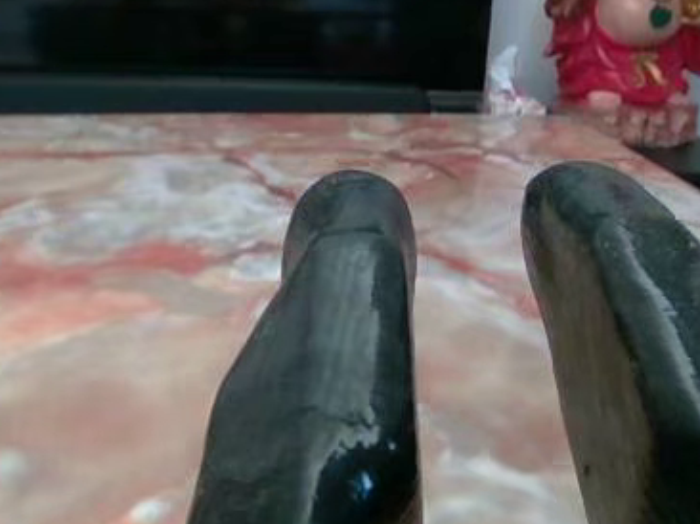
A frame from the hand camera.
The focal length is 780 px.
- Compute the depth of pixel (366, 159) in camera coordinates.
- 66.3cm
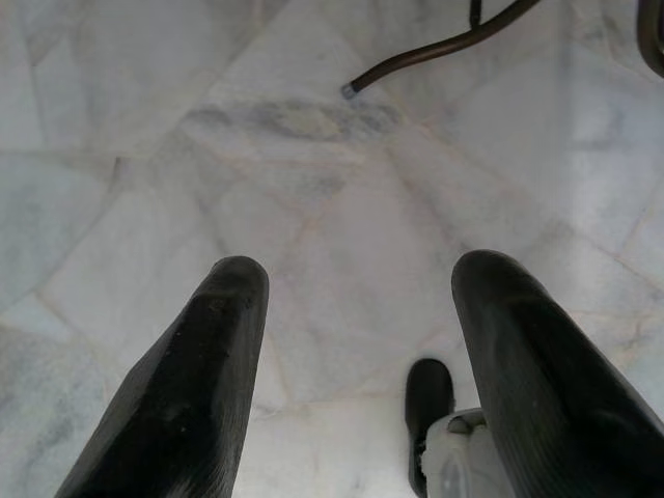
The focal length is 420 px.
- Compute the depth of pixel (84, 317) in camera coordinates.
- 71.2cm
